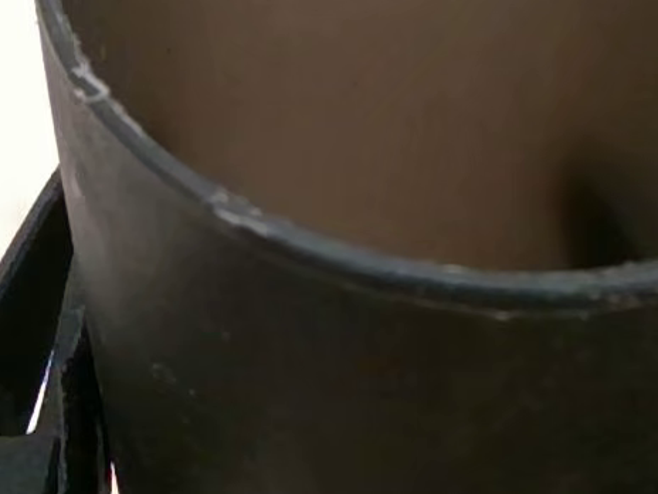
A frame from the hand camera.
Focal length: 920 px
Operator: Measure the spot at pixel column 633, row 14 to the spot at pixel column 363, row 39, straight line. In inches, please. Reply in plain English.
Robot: Measured point to point, the spot at pixel column 633, row 14 and the spot at pixel column 363, row 39 are 1.4 inches apart.
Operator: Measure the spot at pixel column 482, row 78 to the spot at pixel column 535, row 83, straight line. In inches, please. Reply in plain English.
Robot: Measured point to point, the spot at pixel column 482, row 78 and the spot at pixel column 535, row 83 are 0.3 inches apart.
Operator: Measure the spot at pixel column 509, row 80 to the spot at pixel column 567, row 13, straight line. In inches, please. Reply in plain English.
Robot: Measured point to point, the spot at pixel column 509, row 80 and the spot at pixel column 567, row 13 are 0.5 inches apart.
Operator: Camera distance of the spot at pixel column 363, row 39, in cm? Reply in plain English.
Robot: Looking through the camera, the spot at pixel column 363, row 39 is about 13.0 centimetres away.
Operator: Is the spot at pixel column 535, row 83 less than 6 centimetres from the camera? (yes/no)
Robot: No
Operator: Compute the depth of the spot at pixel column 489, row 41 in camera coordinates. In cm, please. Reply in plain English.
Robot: The camera sees the spot at pixel column 489, row 41 at a depth of 13.0 centimetres.
